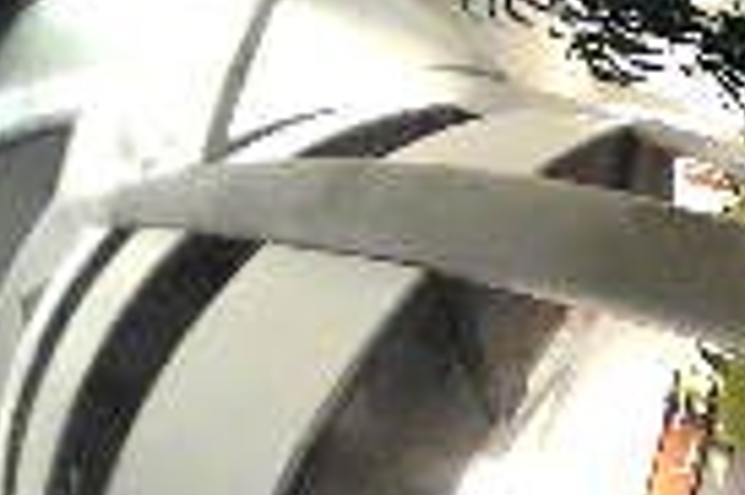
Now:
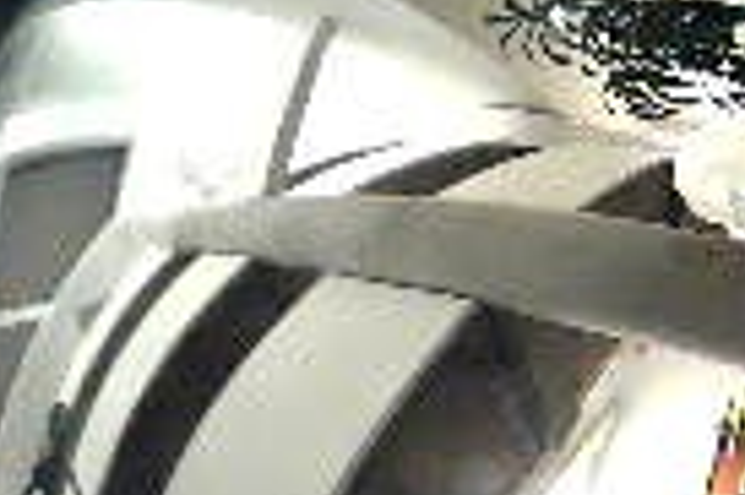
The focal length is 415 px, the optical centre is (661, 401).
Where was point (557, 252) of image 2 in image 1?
[515, 219]
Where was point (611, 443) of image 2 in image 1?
[557, 416]
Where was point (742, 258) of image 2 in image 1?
[702, 228]
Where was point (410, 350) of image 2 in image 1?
[358, 323]
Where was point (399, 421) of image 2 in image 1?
[349, 396]
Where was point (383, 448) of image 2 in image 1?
[333, 426]
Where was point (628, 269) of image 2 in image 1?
[589, 236]
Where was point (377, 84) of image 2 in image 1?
[324, 45]
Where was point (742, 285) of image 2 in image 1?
[703, 255]
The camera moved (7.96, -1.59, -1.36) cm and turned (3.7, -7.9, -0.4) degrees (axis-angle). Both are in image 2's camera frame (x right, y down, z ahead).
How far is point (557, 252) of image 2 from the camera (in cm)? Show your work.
Match in image 1: (515, 219)
Lens distortion: too large to triangulate
Estimated depth ≈ 191.6 cm
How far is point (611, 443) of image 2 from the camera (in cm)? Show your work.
Match in image 1: (557, 416)
Lens distortion: small
Corrected for the turn = (557, 416) rotated by (-3.7, 7.9, 0.4) degrees = (616, 442)
Shift in x = 616 - 611 = 5 px, too small to triangulate
Estimated depth ≈ 556.3 cm
